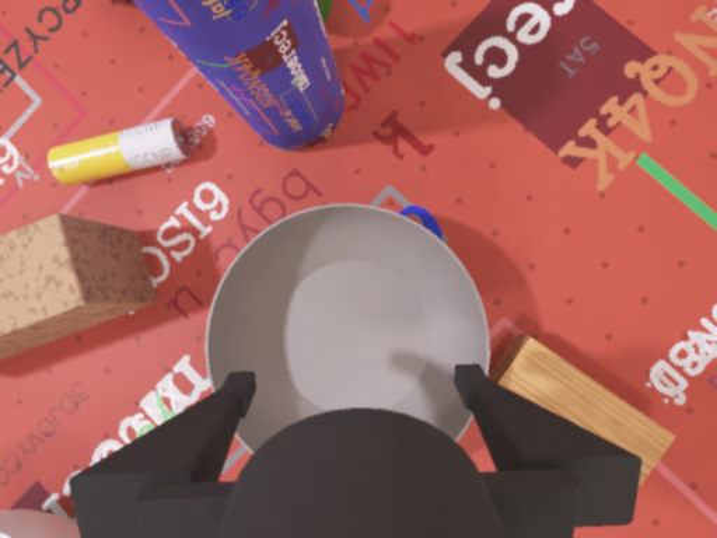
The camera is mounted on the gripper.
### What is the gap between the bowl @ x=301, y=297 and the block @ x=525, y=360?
about 10 mm

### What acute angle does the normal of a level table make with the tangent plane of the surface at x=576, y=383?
about 90 deg

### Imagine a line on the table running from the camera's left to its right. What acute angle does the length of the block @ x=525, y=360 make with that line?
about 35 deg

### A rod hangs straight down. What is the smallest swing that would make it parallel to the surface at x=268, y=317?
about 54 deg

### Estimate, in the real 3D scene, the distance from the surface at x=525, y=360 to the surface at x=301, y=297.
about 114 mm

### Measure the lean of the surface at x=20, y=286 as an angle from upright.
about 90 deg

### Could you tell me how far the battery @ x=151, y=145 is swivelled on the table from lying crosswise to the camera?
about 11 deg

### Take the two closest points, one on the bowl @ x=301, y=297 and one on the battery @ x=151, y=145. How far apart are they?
about 71 mm

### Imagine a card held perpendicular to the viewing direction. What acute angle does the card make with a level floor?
about 7 deg

